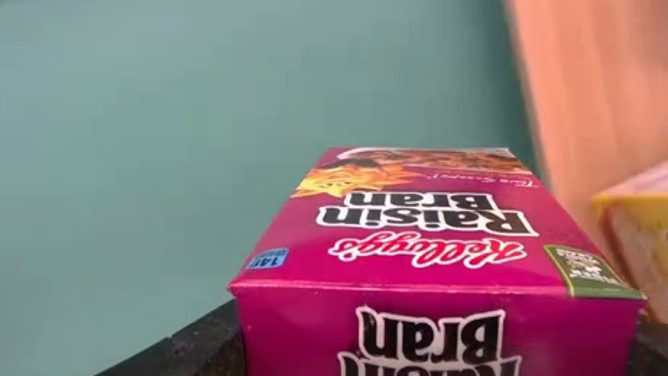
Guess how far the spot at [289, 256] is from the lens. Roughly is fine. 3 inches
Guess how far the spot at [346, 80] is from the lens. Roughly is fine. 11 inches
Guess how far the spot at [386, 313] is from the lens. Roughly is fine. 3 inches
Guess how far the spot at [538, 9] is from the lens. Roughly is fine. 9 inches
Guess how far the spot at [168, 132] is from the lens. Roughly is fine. 11 inches
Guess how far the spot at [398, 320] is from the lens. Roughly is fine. 3 inches
